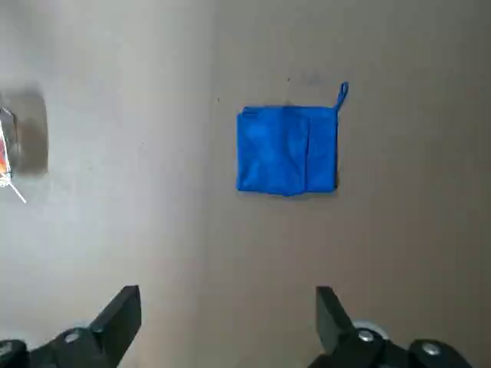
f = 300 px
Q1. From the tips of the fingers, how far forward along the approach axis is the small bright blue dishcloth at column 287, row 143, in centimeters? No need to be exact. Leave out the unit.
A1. 36

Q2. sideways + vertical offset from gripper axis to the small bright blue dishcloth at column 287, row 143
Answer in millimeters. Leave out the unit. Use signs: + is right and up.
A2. (+76, +84)

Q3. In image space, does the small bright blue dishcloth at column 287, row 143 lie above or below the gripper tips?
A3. above

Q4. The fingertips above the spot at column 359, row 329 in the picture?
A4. yes

